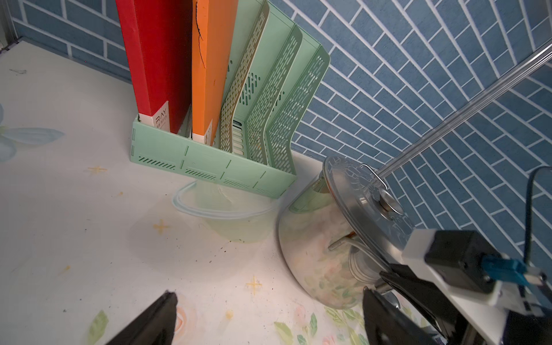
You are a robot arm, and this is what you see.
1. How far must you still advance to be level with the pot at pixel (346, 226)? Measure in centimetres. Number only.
17.3
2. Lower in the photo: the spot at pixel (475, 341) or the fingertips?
the spot at pixel (475, 341)
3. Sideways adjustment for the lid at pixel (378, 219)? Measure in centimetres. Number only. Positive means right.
16.3
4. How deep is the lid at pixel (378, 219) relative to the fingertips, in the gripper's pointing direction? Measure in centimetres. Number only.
17.4
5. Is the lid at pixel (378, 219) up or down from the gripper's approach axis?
down
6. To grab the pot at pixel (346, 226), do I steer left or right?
right
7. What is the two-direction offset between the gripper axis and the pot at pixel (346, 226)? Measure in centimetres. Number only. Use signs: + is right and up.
[11.6, -9.8]
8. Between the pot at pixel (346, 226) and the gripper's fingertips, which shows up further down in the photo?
the gripper's fingertips
